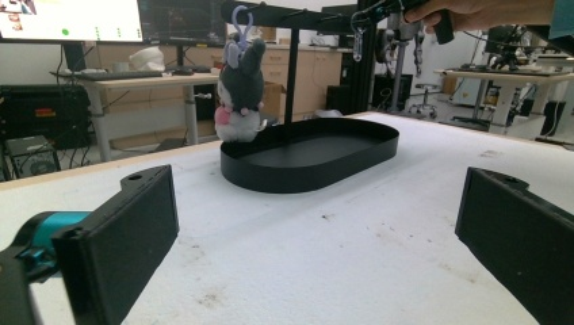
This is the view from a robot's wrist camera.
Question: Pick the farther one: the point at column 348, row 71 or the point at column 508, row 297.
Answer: the point at column 348, row 71

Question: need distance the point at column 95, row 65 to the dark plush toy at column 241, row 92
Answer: 220 cm

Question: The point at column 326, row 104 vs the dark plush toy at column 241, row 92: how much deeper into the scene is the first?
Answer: 311 cm

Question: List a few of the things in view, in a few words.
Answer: plush toy, black tray, monitors, tables, hand

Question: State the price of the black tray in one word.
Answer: Unknown

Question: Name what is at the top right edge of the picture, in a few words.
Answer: a person's hand and arm

